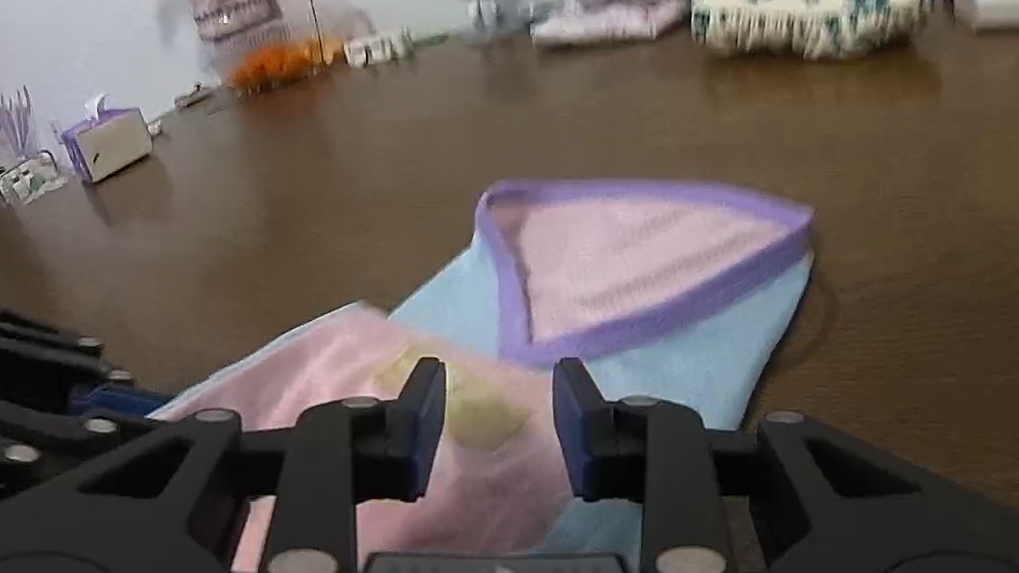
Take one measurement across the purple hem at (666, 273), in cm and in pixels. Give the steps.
Physical size ≈ 11.2 cm
Endpoints: (497, 273), (780, 273)
Apparent size = 780 - 497 = 283 px
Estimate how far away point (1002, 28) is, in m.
0.40
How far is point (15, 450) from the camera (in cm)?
11.0
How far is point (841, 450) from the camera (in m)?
0.08
